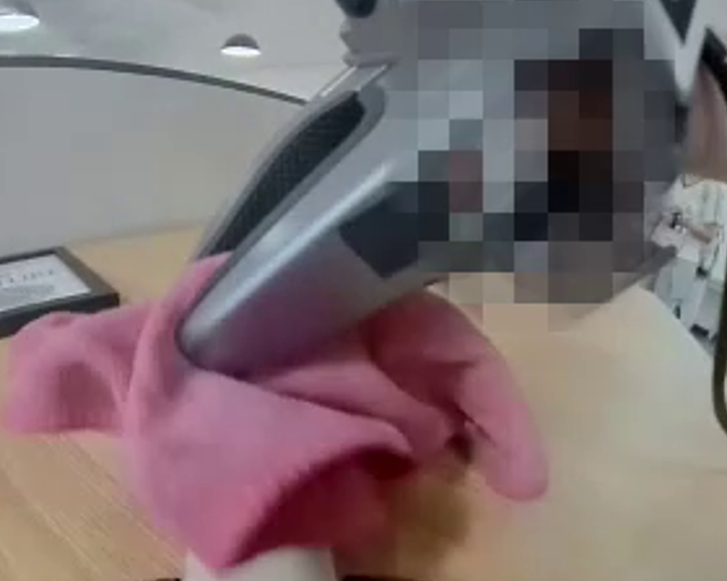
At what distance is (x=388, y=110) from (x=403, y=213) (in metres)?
0.027

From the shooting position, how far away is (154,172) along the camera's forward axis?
1.844 ft

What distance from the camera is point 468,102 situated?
85 mm

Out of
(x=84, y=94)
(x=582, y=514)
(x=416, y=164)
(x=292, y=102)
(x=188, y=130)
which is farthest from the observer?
(x=292, y=102)

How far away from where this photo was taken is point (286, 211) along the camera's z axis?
9.2 cm

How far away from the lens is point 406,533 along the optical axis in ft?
0.423

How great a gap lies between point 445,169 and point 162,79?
2.098 ft

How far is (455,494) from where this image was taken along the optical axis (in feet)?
0.505

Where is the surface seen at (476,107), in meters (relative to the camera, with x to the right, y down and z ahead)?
(0.024, -0.039, 0.084)

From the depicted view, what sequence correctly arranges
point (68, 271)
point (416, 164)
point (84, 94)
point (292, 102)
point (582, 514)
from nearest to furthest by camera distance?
point (416, 164), point (582, 514), point (68, 271), point (84, 94), point (292, 102)

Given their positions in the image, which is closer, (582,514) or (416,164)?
(416,164)

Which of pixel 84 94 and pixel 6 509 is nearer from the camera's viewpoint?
pixel 6 509

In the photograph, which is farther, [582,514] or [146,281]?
[146,281]

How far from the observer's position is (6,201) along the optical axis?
0.359m

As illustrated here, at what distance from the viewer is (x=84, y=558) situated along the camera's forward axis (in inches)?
3.30

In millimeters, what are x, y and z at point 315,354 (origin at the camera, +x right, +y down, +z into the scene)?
(-12, 16, 100)

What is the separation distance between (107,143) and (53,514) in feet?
1.776

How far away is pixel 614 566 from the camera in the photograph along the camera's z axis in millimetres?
129

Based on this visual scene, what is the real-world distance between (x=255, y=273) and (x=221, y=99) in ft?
2.320

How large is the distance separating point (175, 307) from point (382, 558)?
108 millimetres

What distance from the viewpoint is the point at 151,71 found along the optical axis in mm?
532

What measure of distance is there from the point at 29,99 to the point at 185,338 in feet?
1.675

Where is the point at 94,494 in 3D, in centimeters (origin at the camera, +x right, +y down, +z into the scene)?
(-9.9, 7.3, 10.9)
